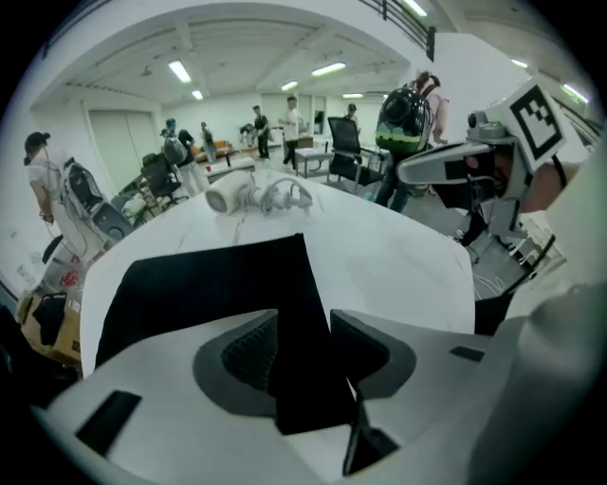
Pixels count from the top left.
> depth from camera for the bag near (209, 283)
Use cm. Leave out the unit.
17
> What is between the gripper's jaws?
A piece of black, fabric-like material is between the jaws.
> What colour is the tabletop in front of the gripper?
The tabletop is white.
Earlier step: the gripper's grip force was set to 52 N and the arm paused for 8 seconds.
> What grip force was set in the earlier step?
52 N
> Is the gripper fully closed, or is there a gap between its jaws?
There is a gap between its jaws, so it is at least partly open.
